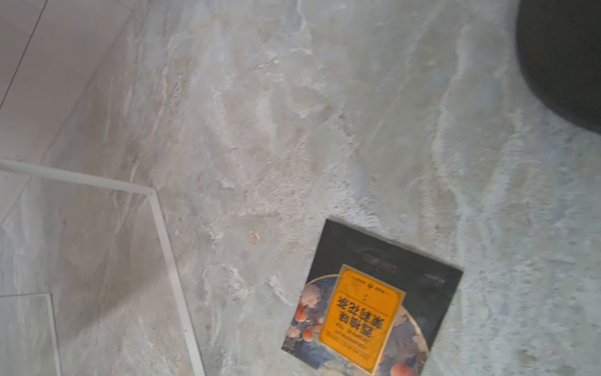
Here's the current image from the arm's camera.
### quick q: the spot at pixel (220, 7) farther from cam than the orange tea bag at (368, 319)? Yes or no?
yes

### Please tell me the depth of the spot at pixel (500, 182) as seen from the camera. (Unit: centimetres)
approximately 17.8 centimetres

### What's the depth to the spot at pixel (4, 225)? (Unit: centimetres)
approximately 55.1 centimetres

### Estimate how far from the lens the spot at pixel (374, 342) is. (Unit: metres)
approximately 0.193 metres

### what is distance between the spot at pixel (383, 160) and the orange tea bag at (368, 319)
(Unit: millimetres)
approximately 88 millimetres

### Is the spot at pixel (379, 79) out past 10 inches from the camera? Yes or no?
no

